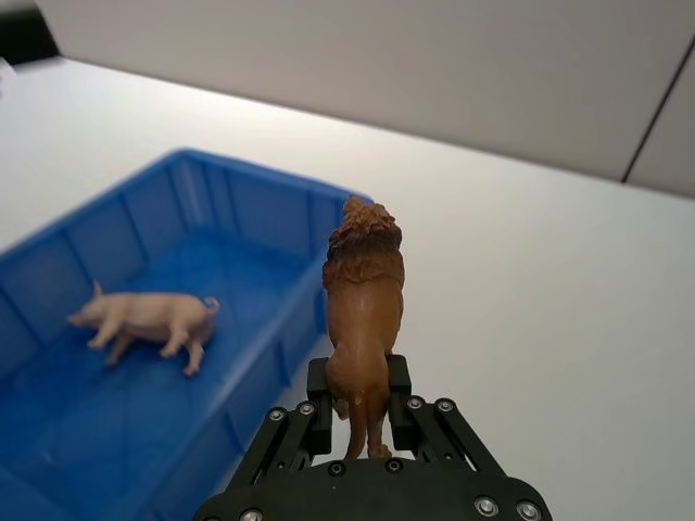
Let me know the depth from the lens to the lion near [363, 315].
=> approximately 15.8 cm
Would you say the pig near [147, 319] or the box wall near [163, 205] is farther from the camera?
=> the box wall
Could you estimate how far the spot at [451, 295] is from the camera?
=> approximately 33.0 cm
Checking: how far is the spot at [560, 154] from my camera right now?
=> approximately 47.5 cm
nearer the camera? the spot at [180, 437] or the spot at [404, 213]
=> the spot at [180, 437]
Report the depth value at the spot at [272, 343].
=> approximately 21.3 cm
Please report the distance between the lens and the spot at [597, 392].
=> approximately 26.8 cm
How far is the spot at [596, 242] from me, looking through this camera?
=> approximately 37.9 cm
